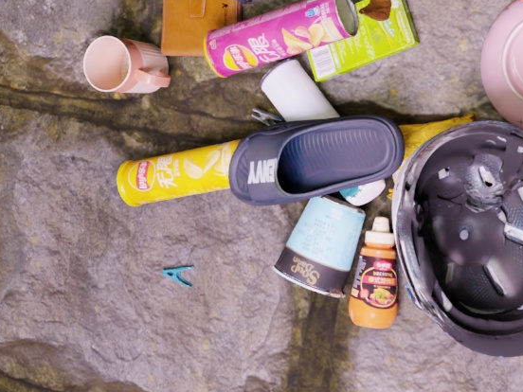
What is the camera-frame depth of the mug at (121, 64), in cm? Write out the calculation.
Opposite edges: (82, 62), (168, 66)
Physical size across the line of sight ~ 13.1 cm
Apparent size = sqrt((168 - 82)**2 + (66 - 62)**2) = 86 px
Focal length ~ 870 px
Distance from the camera = focal length * physical size / apparent size = 870 * 13.1 / 86 = 132.5 cm
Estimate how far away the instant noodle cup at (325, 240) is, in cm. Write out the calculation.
Opposite edges: (339, 198), (306, 289)
Physical size across the line of sight ~ 13.3 cm
Apparent size = sqrt((339 - 306)**2 + (289 - 198)**2) = 97 px
Distance from the camera = focal length * physical size / apparent size = 870 * 13.3 / 97 = 119.3 cm
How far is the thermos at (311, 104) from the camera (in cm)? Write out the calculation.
Opposite edges: (273, 66), (373, 198)
Physical size across the line of sight ~ 23.1 cm
Apparent size = sqrt((373 - 273)**2 + (198 - 66)**2) = 166 px
Distance from the camera = focal length * physical size / apparent size = 870 * 23.1 / 166 = 121.1 cm
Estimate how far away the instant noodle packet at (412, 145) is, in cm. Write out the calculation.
Opposite edges: (387, 196), (474, 115)
Physical size across the line of sight ~ 15.9 cm
Apparent size = sqrt((474 - 387)**2 + (196 - 115)**2) = 119 px
Distance from the camera = focal length * physical size / apparent size = 870 * 15.9 / 119 = 116.2 cm
